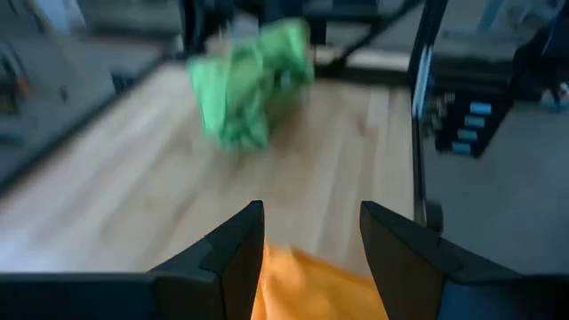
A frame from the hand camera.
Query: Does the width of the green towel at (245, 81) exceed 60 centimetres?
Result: No
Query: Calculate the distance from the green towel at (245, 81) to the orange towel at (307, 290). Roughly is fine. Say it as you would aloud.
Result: Thirty-seven centimetres
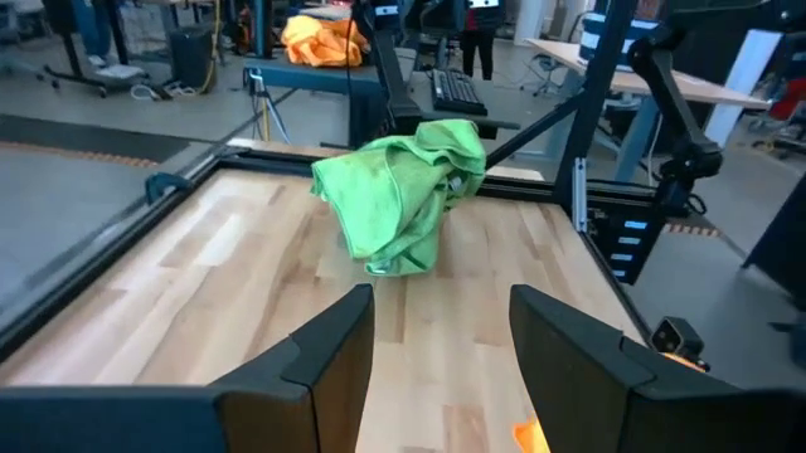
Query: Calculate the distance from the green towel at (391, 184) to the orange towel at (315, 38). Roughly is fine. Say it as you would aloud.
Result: Seventy-six centimetres
